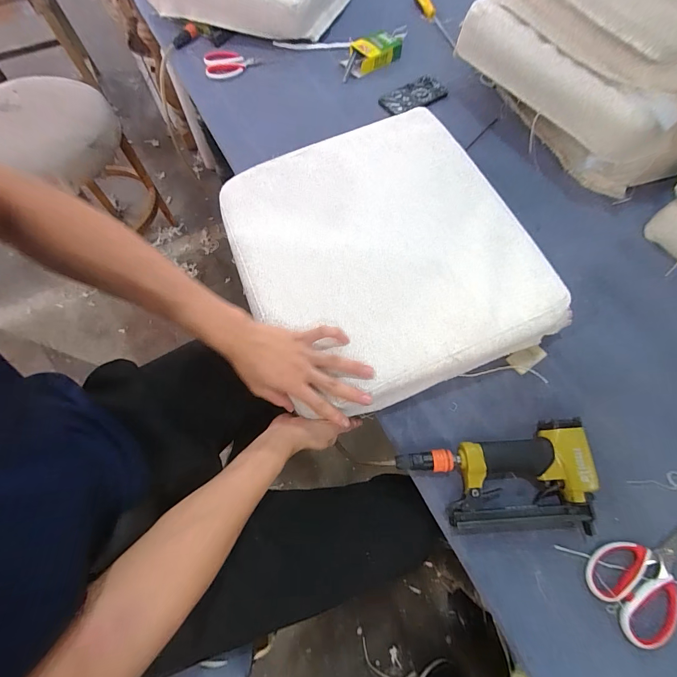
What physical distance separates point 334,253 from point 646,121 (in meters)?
0.562

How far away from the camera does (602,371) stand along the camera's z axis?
21.21 inches

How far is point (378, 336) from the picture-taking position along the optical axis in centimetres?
46.8

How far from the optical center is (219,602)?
15.18 inches

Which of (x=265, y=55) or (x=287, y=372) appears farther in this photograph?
(x=265, y=55)

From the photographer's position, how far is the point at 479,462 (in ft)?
1.493

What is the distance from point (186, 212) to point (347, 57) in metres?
1.122

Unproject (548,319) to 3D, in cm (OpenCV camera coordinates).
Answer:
(29.7, -2.6, 47.9)

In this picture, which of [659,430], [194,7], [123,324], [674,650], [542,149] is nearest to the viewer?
[674,650]

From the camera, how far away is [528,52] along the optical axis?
650mm

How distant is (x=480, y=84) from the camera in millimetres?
813

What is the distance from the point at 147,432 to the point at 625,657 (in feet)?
2.050

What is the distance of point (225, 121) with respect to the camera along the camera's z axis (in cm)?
82.9

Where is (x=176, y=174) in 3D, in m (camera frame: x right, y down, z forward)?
(-0.841, -0.855, 1.760)

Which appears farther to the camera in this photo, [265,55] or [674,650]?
[265,55]

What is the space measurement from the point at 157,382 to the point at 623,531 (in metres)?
0.660

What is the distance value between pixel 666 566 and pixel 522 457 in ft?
0.690

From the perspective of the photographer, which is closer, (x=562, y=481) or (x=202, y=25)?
(x=562, y=481)

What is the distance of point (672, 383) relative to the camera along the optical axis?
20.53 inches

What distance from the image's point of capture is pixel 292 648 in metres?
1.064

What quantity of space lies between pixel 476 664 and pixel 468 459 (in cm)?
94.3

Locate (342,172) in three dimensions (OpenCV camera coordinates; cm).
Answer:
(0.6, -28.4, 58.0)

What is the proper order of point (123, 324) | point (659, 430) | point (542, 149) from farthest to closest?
point (123, 324), point (542, 149), point (659, 430)
